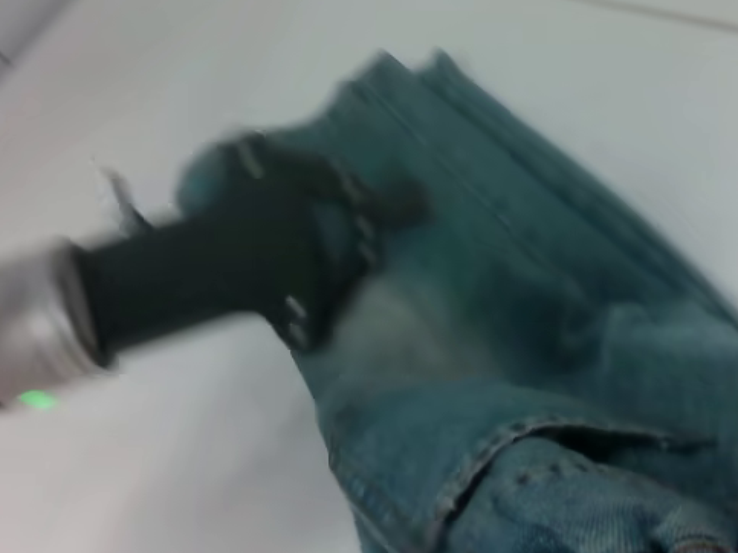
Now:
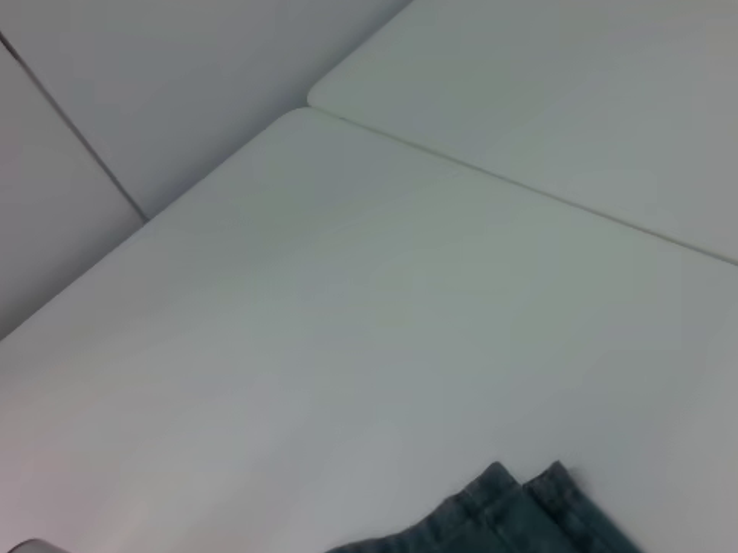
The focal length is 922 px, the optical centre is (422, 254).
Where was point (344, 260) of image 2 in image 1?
[215, 79]
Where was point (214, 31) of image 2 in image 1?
out of view
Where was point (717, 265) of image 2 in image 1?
[613, 19]
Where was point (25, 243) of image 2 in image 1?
out of view
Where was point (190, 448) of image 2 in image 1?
hidden
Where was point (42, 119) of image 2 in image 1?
out of view
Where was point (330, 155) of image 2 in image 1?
out of view
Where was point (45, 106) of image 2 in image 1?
out of view
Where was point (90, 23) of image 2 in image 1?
out of view
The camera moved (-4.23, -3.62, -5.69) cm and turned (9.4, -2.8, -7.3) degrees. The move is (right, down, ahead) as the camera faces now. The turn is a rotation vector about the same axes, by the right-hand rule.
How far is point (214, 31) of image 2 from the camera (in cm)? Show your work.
In image 1: out of view, so can't triangulate
Estimated depth ≈ 90.0 cm
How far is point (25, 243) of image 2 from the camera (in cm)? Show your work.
In image 1: out of view, so can't triangulate
Estimated depth ≈ 86.0 cm
